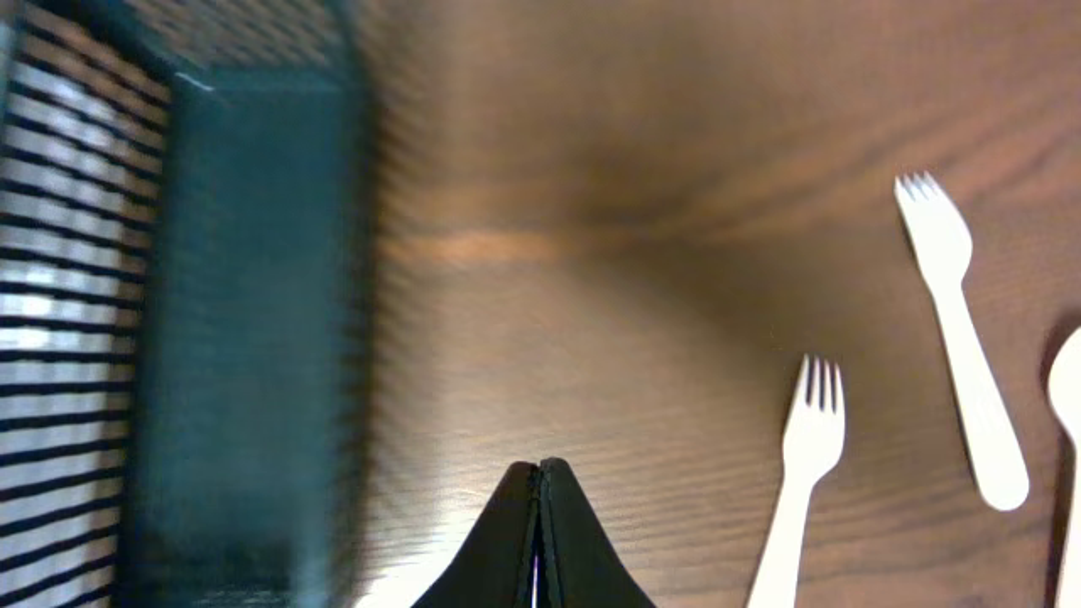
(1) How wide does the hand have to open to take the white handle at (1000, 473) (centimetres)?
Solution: About 2.1 cm, judging by the image.
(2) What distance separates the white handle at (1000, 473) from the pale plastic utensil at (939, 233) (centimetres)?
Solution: My estimate is 11.7 cm.
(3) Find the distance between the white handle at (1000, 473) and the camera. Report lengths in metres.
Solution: Approximately 0.256 m.
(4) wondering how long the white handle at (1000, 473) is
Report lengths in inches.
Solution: I'd say 4.1 in.
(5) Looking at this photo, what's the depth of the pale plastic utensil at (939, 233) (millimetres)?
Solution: Around 270 mm.
